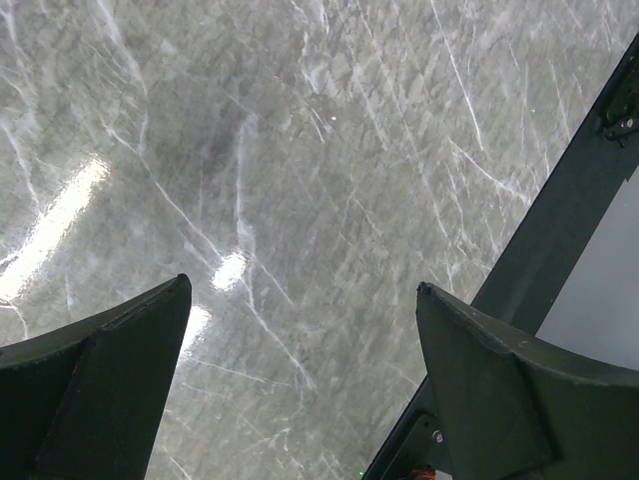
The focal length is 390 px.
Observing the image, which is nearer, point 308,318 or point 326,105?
point 326,105

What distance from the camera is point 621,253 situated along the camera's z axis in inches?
21.29

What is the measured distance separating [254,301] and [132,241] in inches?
4.19

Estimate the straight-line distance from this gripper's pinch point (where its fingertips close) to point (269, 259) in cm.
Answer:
18.3

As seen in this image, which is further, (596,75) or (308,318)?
(596,75)

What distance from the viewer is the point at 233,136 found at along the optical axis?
300 millimetres

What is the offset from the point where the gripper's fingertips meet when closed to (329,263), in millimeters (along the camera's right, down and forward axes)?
(17, 1, 205)

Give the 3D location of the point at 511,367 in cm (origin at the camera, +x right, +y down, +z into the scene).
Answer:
(3.8, 2.5, 7.7)

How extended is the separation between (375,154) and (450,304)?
0.844 ft

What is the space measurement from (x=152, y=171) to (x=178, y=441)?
222mm

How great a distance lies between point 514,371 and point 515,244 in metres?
0.42

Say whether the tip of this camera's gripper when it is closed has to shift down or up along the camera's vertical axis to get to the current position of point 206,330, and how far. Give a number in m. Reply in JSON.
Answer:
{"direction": "down", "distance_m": 0.054}

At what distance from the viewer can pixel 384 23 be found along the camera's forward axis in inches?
13.21

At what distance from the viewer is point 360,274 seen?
14.55 inches

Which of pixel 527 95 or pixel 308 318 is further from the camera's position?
pixel 527 95

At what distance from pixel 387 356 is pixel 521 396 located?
0.34 m

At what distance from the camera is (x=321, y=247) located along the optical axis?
34.8cm

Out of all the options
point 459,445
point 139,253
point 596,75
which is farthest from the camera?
point 596,75

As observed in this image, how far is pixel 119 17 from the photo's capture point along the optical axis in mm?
256

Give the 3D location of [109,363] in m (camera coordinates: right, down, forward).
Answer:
(-0.050, 0.029, 0.093)

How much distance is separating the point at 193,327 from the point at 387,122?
0.800 feet

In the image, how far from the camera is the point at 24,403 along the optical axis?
0.07m

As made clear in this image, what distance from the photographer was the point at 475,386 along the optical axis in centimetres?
9.3

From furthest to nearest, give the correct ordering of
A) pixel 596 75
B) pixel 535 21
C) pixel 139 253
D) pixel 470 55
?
pixel 596 75, pixel 535 21, pixel 470 55, pixel 139 253

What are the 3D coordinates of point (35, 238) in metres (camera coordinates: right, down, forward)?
(-0.189, -0.003, 0.258)

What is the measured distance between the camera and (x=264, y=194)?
31.8cm

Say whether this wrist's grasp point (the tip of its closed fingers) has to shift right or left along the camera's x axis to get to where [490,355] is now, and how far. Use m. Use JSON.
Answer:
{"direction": "right", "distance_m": 0.044}
